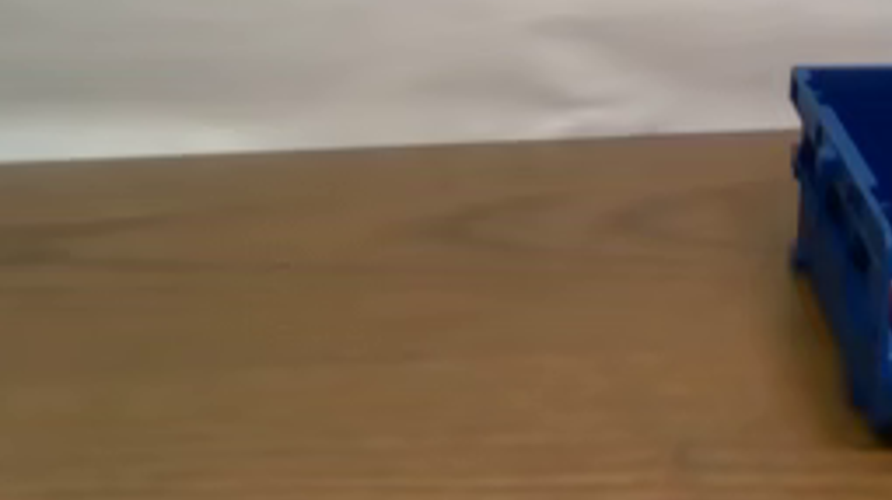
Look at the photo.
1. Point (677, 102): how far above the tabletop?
It's 20 millimetres up.
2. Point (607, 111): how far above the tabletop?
It's 16 millimetres up.
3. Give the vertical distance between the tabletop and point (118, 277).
Its height is 0 millimetres.
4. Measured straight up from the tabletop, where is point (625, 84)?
It's 31 millimetres up.
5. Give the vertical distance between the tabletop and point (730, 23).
It's 62 millimetres up.
